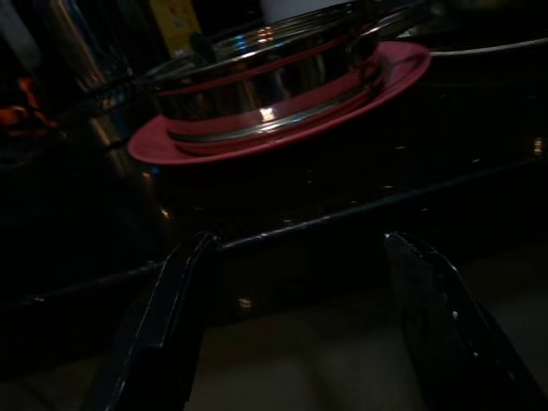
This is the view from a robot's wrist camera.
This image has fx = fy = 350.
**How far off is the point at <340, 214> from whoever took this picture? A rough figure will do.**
0.15 metres

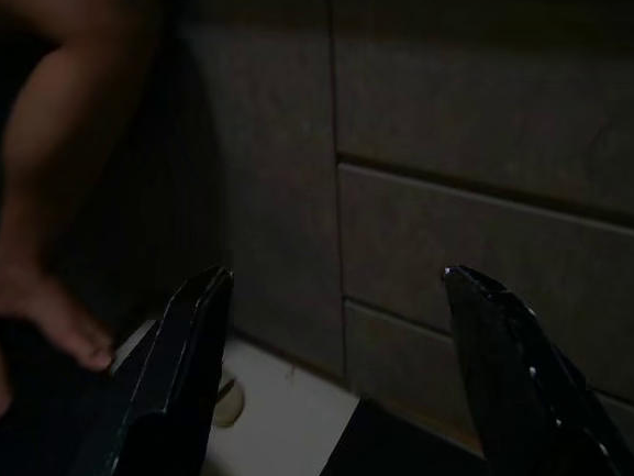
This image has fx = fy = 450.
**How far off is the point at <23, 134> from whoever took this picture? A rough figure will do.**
0.49 metres

